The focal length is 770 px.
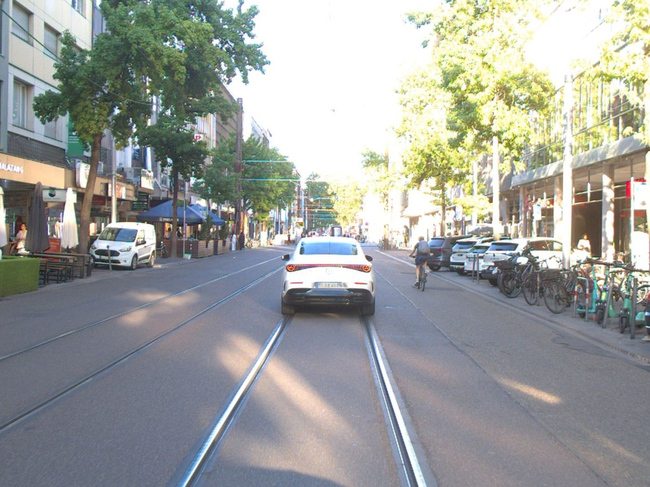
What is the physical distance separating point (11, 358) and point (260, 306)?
23.4 ft

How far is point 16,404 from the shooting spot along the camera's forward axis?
696cm

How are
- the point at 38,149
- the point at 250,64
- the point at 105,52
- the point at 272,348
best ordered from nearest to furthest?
the point at 272,348, the point at 105,52, the point at 250,64, the point at 38,149

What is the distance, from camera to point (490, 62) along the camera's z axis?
2773 cm

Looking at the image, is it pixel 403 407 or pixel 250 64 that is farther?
pixel 250 64

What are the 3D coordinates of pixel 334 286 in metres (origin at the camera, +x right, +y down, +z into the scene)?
(0.18, 0.75, 13.85)

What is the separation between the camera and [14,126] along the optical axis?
3218 cm

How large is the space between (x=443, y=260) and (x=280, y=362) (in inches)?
1098

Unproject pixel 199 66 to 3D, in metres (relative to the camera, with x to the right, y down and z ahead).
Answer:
(-5.24, -7.07, 32.14)

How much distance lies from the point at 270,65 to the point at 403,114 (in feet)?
48.9

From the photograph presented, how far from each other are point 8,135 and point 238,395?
26.8 metres

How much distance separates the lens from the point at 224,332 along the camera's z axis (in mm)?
12020

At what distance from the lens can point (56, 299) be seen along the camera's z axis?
17.6 meters

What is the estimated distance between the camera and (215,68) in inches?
1114

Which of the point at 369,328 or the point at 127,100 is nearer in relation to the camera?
the point at 369,328

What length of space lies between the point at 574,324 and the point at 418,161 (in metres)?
26.4

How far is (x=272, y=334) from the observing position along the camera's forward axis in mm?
11891

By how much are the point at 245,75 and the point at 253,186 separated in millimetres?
43476

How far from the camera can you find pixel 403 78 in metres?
43.9

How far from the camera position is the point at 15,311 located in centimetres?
1518

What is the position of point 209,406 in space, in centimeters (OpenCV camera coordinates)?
(-104, 140, 697)

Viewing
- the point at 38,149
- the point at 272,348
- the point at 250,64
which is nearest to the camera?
the point at 272,348

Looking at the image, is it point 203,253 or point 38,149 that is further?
point 203,253
